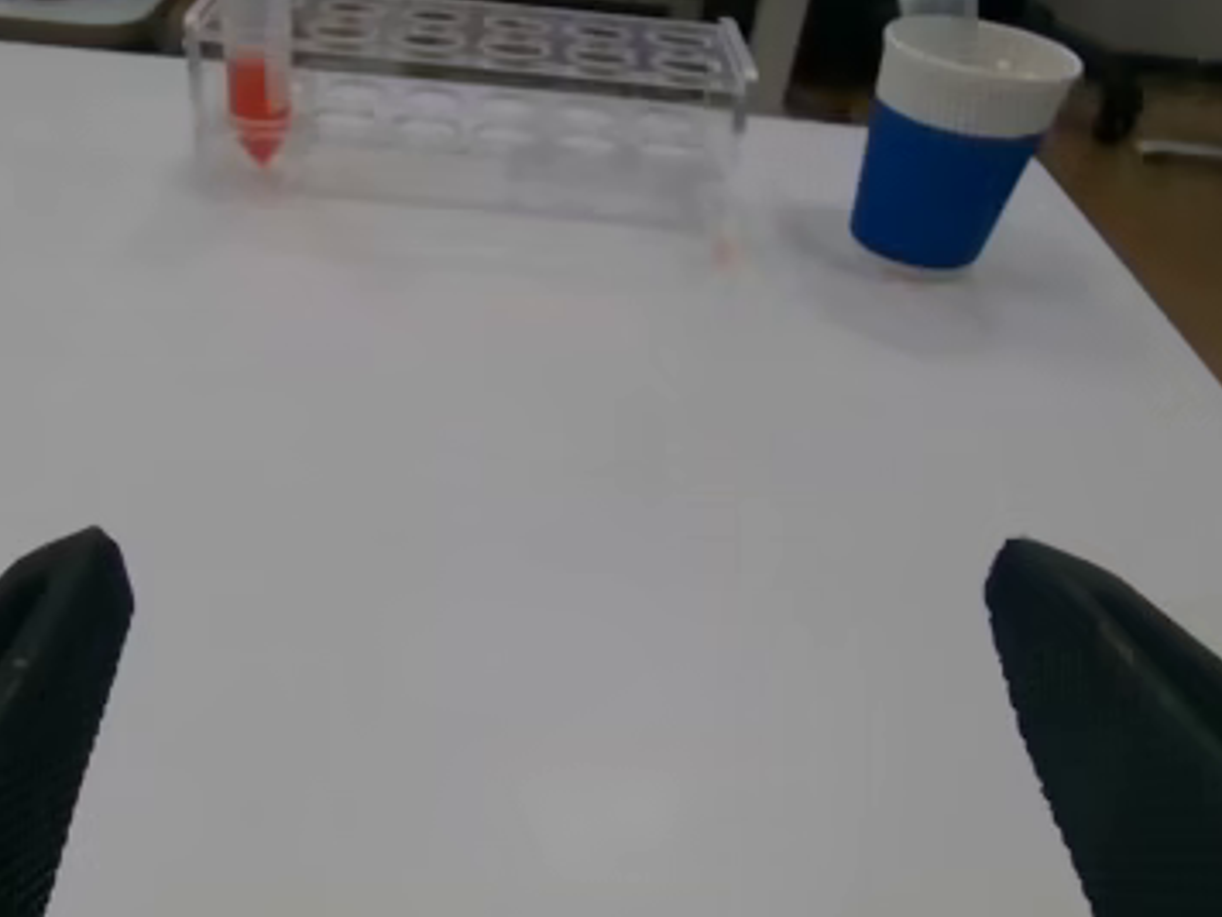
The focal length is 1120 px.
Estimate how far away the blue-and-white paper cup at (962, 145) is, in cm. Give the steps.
Physical span ≈ 6.5 cm
Edges: (871, 128), (1029, 159)
Apparent span = √((1029 − 871)² + (159 − 128)²) = 161 px
Distance = focal length × physical span / apparent span = 1120 × 6.5 / 161 = 45.2 cm
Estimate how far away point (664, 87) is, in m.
0.487
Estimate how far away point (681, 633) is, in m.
0.327
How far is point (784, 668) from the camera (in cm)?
32.0
